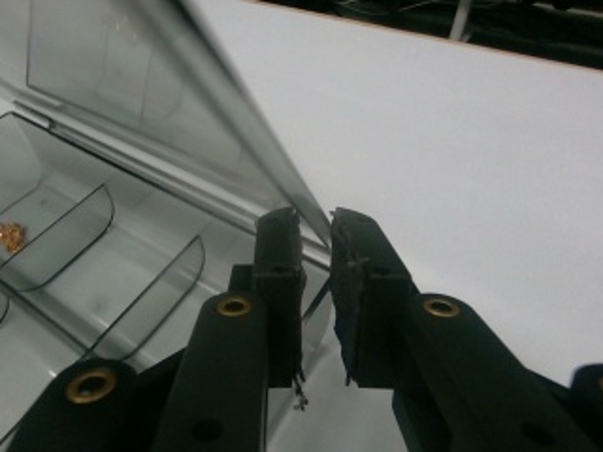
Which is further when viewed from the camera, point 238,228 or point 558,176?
point 558,176

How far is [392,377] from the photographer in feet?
0.260

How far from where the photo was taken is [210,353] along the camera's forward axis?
61mm

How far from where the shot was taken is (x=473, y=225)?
212 mm

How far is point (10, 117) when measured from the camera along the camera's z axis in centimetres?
19.1

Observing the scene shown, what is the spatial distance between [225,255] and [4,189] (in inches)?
5.16

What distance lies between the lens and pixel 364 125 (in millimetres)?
264

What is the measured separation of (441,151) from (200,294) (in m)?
0.163

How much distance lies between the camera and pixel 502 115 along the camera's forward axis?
0.272 meters

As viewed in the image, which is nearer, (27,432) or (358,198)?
(27,432)

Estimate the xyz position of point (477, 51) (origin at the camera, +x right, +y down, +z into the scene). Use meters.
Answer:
(0.136, -0.135, 0.326)

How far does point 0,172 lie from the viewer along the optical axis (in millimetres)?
199

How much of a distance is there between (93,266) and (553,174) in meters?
0.248

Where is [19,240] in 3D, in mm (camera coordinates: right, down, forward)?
(-140, 7, 192)

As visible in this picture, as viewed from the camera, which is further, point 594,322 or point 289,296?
point 594,322

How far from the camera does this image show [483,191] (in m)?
0.228

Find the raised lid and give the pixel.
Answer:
(185, 104)

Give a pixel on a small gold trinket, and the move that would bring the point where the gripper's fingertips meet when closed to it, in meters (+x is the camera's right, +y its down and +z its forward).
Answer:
(0, 232), offset (-0.152, -0.005, 0.081)

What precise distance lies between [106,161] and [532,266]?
0.200m
